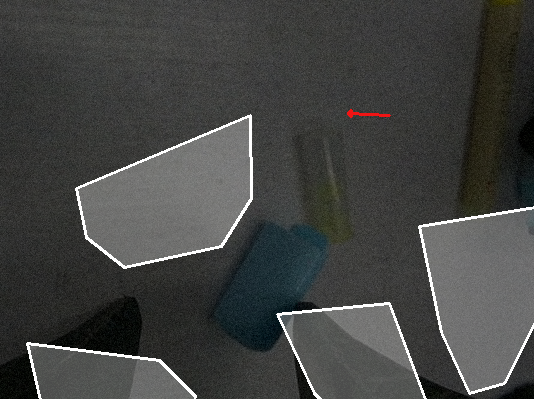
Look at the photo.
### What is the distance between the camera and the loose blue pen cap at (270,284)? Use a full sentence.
The range from the camera to the loose blue pen cap at (270,284) is 15.1 cm.

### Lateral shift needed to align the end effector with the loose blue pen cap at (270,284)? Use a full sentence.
The off-center distance of the loose blue pen cap at (270,284) from the gripper centerline is 1.8 cm to the right.

